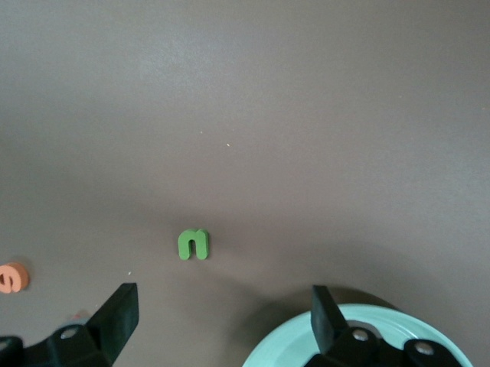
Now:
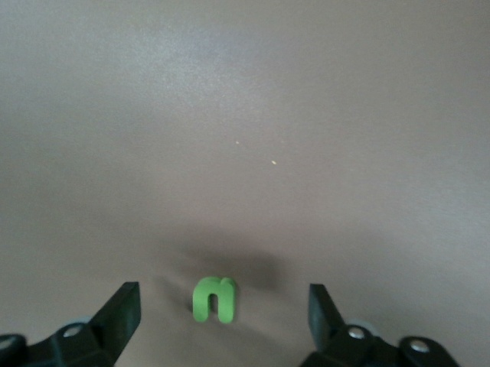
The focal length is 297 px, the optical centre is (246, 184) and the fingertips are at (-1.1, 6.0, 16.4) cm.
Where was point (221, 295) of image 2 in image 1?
[197, 240]
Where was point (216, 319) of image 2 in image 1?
[195, 257]
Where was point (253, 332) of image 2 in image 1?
[222, 265]
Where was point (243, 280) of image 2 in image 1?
[213, 230]
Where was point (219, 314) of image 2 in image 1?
[197, 253]
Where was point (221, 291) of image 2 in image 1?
[197, 238]
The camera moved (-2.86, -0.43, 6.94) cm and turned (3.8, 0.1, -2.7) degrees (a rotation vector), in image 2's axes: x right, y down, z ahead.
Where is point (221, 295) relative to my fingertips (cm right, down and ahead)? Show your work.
Same point in image 1: (197, 240)
Lens distortion: small
With the camera's turn undone = (197, 240) rotated by (-3.8, -0.1, 2.7) degrees = (193, 258)
Parallax in y = 258 - 295 = -37 px
Pixels from centre = 258 - 184 = 74 px
Depth = (focal length * move down - pixels from centre * move ahead) / parallax = (297 * (-0.43) - 74 * 6.94) / (-37) = (-127.71 - 513.56) / (-37) = -641.27 / (-37) = 17.3 cm
Right of the camera = (x - centre x) * depth / focal length = (221 - 246) * 17.3 / 297 = -1.5 cm
Down from the camera = (y - centre y) * depth / focal length = (295 - 184) * 17.3 / 297 = 6.5 cm
Offset = (right, down, depth) - fingertips = (-1.5, 6.5, 17.3) - (-1.1, 6.0, 16.4) = (-0.4, 0.5, 0.9) cm
Would closing now pinch that exact spot? maybe
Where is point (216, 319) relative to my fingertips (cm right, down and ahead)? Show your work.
Same point in image 1: (195, 257)
Lens distortion: small
With the camera's turn undone = (195, 257) rotated by (-3.8, -0.1, 2.7) degrees = (190, 276)
Parallax in y = 276 - 319 = -43 px
Pixels from centre = 276 - 184 = 92 px
Depth = (focal length * move down - pixels from centre * move ahead) / parallax = (297 * (-0.43) - 92 * 6.94) / (-43) = (-127.71 - 638.48) / (-43) = -766.19 / (-43) = 17.8 cm
Right of the camera = (x - centre x) * depth / focal length = (216 - 246) * 17.8 / 297 = -1.8 cm
Down from the camera = (y - centre y) * depth / focal length = (319 - 184) * 17.8 / 297 = 8.1 cm
Offset = (right, down, depth) - fingertips = (-1.8, 8.1, 17.8) - (-1.1, 6.0, 16.4) = (-0.7, 2.1, 1.4) cm
Would closing now pinch that exact spot? no
